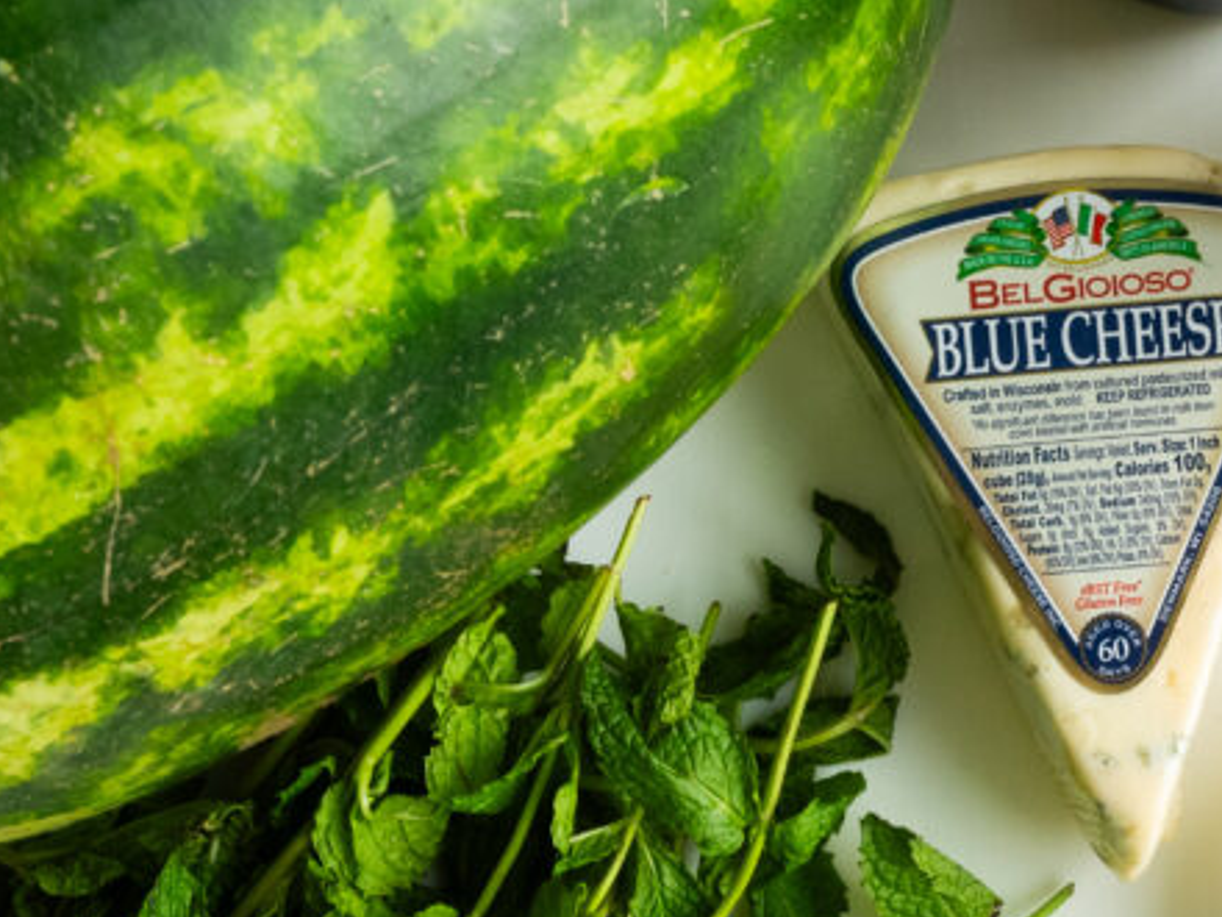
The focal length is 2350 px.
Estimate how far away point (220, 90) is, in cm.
25.5
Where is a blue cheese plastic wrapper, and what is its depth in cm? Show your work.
Pixel: (1095, 426)
Edge pixels: (1067, 154), (1131, 871)
Apparent size = √((1131 - 1067)² + (871 - 154)²) = 720 px
Physical size ≈ 11.3 cm
Distance = focal length × physical size / apparent size = 2350 × 11.3 / 720 = 36.9 cm
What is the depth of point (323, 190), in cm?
25.9
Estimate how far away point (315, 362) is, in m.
0.264
